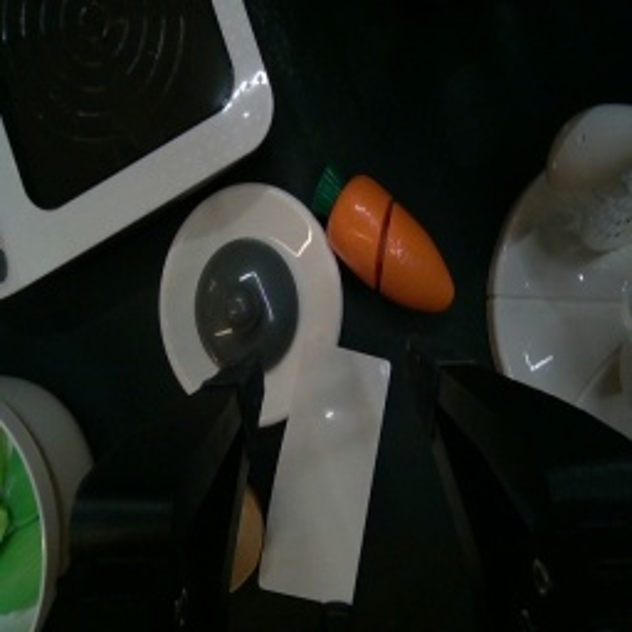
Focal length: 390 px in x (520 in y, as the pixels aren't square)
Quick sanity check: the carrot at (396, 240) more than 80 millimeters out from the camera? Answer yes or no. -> Yes.
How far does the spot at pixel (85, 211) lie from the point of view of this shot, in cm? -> 19.6 centimeters.
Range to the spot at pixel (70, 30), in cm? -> 20.3 centimeters.
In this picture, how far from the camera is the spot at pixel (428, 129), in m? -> 0.225 meters.
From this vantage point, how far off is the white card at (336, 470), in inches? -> 8.5 inches.
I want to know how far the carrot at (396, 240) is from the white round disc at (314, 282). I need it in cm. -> 4.7 centimeters.
